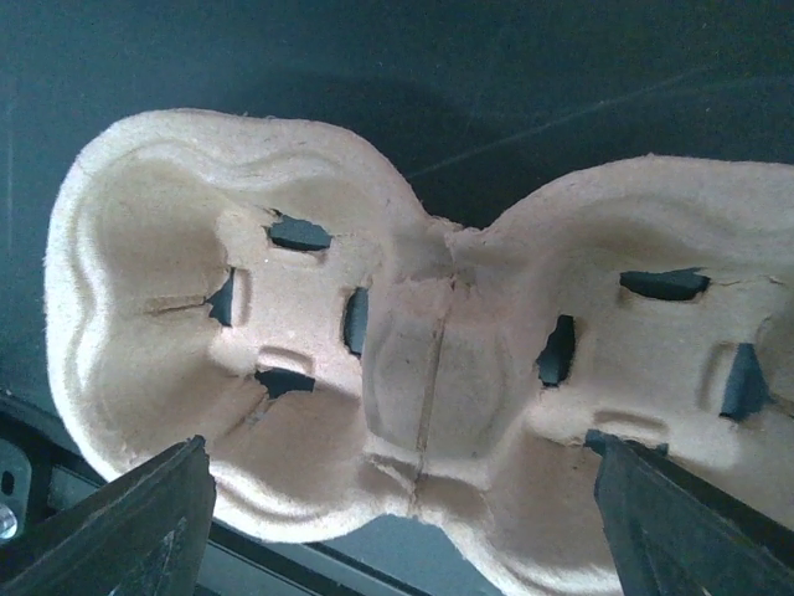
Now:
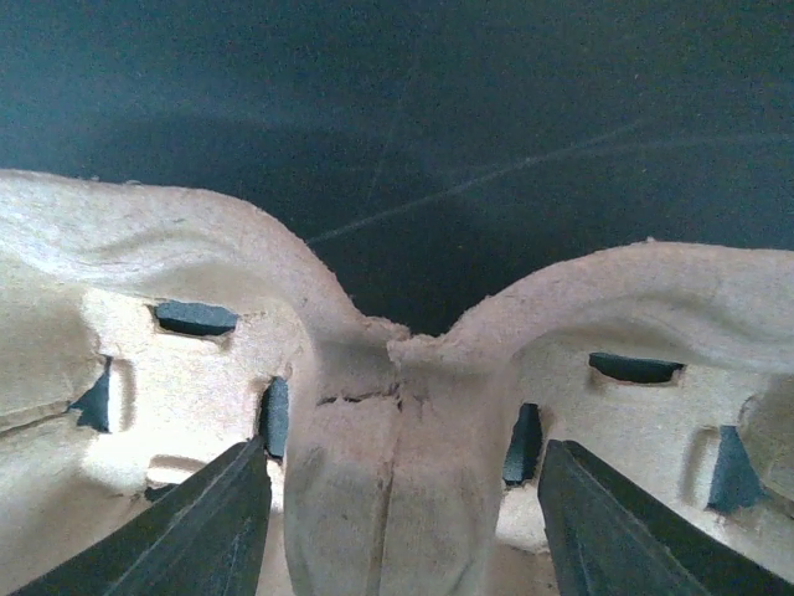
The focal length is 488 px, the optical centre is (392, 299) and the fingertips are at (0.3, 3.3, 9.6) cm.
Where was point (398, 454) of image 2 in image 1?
[449, 317]
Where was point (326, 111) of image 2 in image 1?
[431, 66]
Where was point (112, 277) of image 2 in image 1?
[252, 185]
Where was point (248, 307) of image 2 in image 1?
[341, 228]
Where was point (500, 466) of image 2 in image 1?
[533, 354]
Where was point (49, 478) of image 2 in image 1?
[188, 354]
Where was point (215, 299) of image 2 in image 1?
[317, 217]
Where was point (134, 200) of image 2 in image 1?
[272, 128]
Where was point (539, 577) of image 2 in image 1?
[566, 461]
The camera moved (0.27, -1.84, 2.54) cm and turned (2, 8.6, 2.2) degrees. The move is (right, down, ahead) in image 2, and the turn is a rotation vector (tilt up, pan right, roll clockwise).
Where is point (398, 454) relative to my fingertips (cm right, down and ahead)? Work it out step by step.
Same point in image 1: (449, 317)
Lens distortion: small
Corrected for the turn = (449, 317) rotated by (-2, -8.6, -2.2) degrees = (377, 333)
Disparity in y = 333 - 454 = -121 px
Pixels from centre = 333 - 299 = 34 px
Depth = (focal length * move down - pixels from centre * move ahead) / disparity = (488 * (-1.84) - 34 * 2.54) / (-121) = (-897.92 - 86.36) / (-121) = -984.28 / (-121) = 8.1 cm
Right of the camera = (x - centre x) * depth / focal length = (398 - 392) * 8.1 / 488 = 0.1 cm
Down from the camera = (y - centre y) * depth / focal length = (454 - 299) * 8.1 / 488 = 2.6 cm
From the fingertips = (right, down, depth) - fingertips = (0.1, 2.6, 8.1) - (0.3, 3.3, 9.6) = (-0.2, -0.7, -1.5) cm
Is that point where the fingertips would close? maybe
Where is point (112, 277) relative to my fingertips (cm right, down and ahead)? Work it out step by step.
Same point in image 1: (252, 185)
Lens distortion: small
Corrected for the turn = (252, 185) rotated by (-2, -8.6, -2.2) degrees = (166, 204)
Disparity in y = 204 - 277 = -73 px
Pixels from centre = 204 - 299 = -95 px
Depth = (focal length * move down - pixels from centre * move ahead) / disparity = (488 * (-1.84) - (-95) * 2.54) / (-73) = (-897.92 - (-241.3)) / (-73) = -656.62 / (-73) = 9.0 cm
Right of the camera = (x - centre x) * depth / focal length = (112 - 392) * 9.0 / 488 = -5.2 cm
Down from the camera = (y - centre y) * depth / focal length = (277 - 299) * 9.0 / 488 = -0.4 cm
From the fingertips = (right, down, depth) - fingertips = (-5.2, -0.4, 9.0) - (0.3, 3.3, 9.6) = (-5.5, -3.7, -0.6) cm
Is that point where the fingertips would close? no
